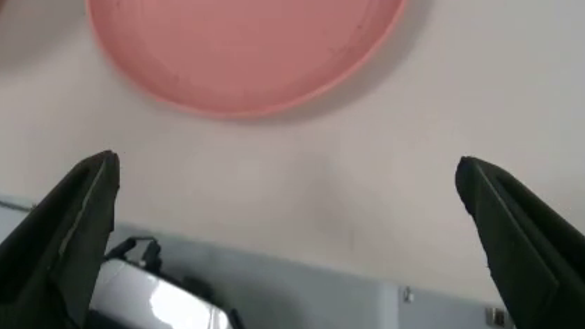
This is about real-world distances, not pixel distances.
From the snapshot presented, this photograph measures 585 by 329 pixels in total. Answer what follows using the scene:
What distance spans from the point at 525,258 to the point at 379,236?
0.470ft

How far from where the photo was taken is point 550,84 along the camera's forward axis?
0.26 m

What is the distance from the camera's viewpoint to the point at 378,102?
0.26m

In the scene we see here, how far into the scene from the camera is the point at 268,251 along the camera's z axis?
0.24m

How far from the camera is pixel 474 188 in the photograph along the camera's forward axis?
0.405 feet

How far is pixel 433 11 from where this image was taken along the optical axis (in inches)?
10.78

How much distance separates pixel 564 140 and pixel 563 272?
0.623 ft

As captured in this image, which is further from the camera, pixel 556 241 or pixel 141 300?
pixel 141 300

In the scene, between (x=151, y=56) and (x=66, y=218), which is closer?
(x=66, y=218)

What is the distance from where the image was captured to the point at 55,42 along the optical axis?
0.28 meters

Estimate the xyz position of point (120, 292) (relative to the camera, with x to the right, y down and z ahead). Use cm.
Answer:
(-32.3, 23.9, 83.1)

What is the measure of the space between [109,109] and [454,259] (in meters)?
0.21

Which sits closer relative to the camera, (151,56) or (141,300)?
(151,56)

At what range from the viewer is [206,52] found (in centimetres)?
27.1

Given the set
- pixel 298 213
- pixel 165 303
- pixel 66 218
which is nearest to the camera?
pixel 66 218

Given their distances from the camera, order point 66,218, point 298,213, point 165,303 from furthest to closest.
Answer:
point 165,303
point 298,213
point 66,218

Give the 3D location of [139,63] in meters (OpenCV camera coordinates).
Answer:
(-0.087, -0.058, 0.258)

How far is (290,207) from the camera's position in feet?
0.80

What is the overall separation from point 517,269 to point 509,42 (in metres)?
0.20

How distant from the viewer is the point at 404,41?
0.27 metres

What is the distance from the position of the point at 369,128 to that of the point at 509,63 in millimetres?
85

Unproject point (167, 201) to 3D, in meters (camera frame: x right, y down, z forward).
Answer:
(-0.069, 0.020, 0.248)
